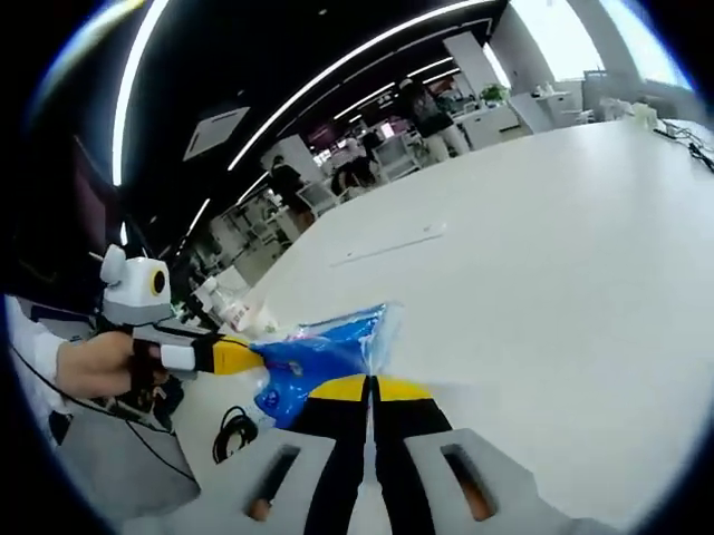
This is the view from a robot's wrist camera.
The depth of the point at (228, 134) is 279 cm.
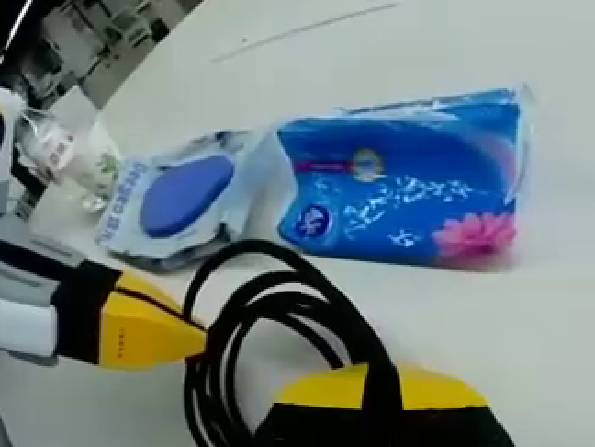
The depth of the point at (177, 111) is 47 cm.
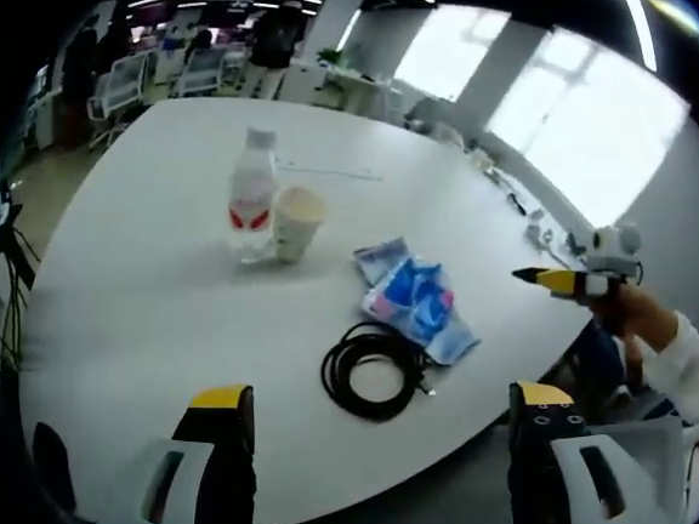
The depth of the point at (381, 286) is 35 cm.
